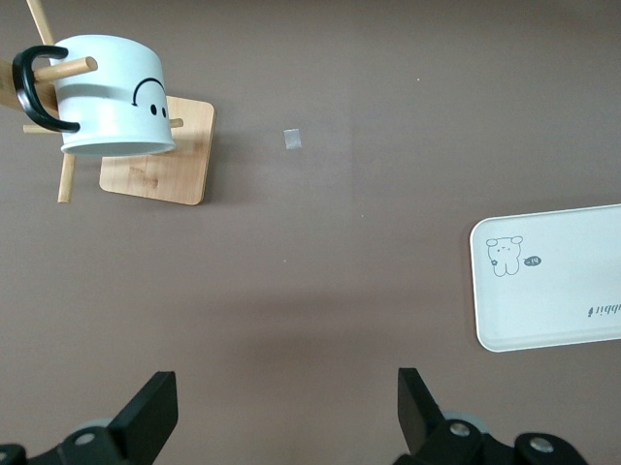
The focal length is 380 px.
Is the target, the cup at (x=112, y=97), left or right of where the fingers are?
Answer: left
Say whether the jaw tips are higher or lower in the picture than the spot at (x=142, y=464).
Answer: higher
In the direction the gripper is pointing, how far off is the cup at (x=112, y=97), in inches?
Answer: 5.8
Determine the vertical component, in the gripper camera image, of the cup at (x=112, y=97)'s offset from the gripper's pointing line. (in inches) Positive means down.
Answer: -6.3
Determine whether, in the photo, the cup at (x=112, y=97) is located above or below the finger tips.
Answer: above
